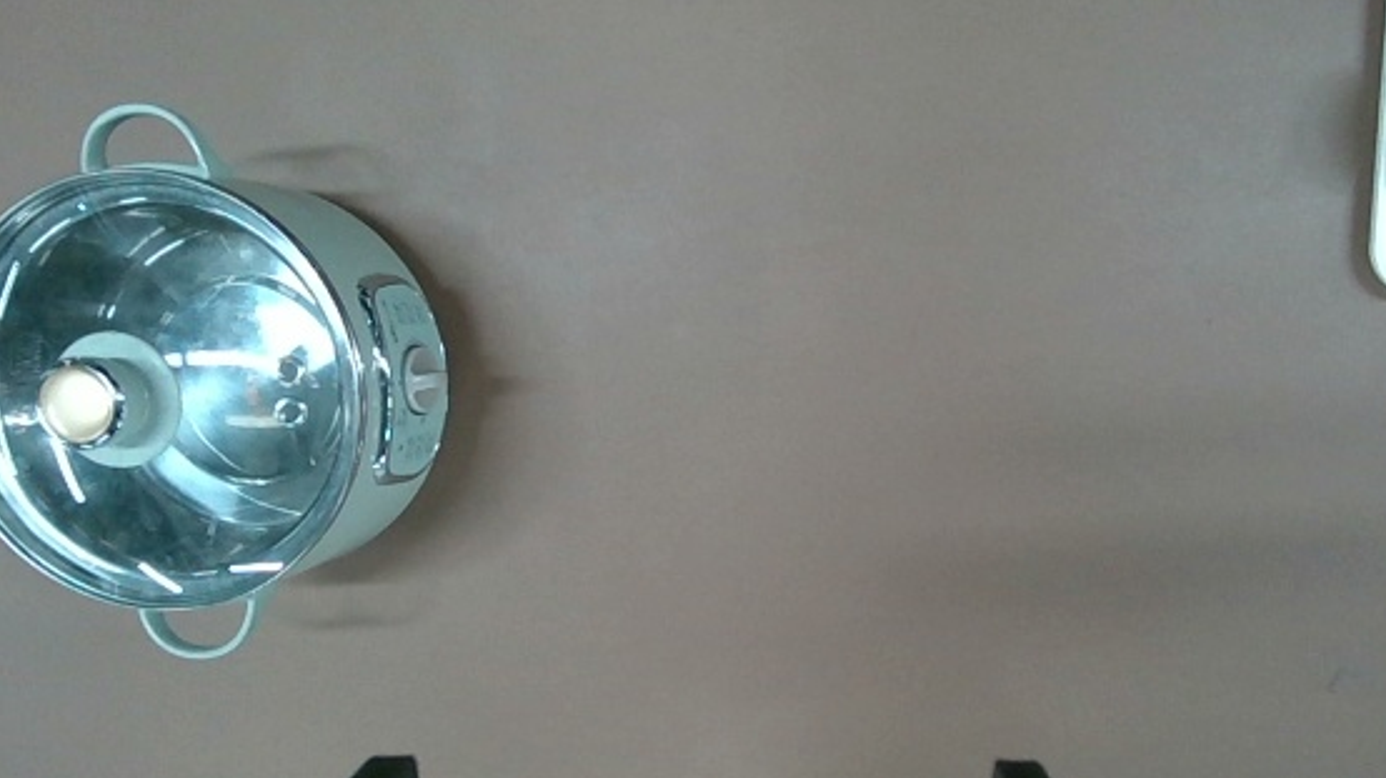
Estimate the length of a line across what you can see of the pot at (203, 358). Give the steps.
Real size ≈ 26.6 cm
Edge pixels: (18, 551), (349, 213)
Size in pixels = sqrt((349 - 18)^2 + (551 - 213)^2) = 473 px
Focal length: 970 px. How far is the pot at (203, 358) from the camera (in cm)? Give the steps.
Depth = focal length * real size / size in pixels = 970 * 26.6 / 473 = 54.5 cm
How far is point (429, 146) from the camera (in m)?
0.630
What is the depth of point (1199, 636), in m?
0.645
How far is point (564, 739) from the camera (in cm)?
67.9
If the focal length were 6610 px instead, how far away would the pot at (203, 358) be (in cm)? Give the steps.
Depth = focal length * real size / size in pixels = 6610 * 26.6 / 473 = 371.7 cm
